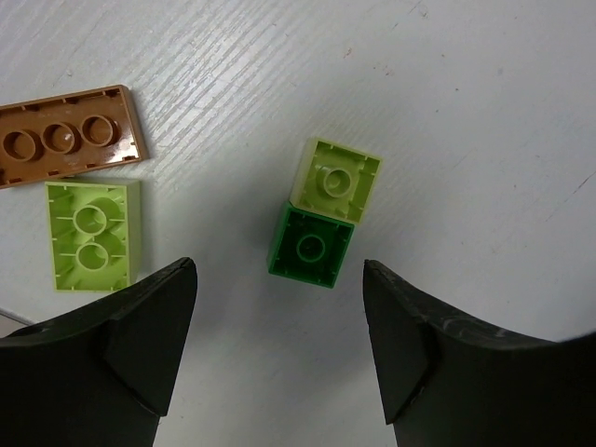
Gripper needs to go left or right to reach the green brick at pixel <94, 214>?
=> With the gripper as reference, the green brick at pixel <94, 214> sits to the left.
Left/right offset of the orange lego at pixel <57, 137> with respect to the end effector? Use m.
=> To line the gripper up with the orange lego at pixel <57, 137>, it needs to move 0.095 m left.
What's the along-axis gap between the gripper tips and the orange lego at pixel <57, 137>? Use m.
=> The gripper's remaining advance to be level with the orange lego at pixel <57, 137> is 0.045 m.
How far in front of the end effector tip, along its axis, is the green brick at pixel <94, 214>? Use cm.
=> The green brick at pixel <94, 214> lies ahead of the gripper tips, along the gripper axis, by 1.9 cm.
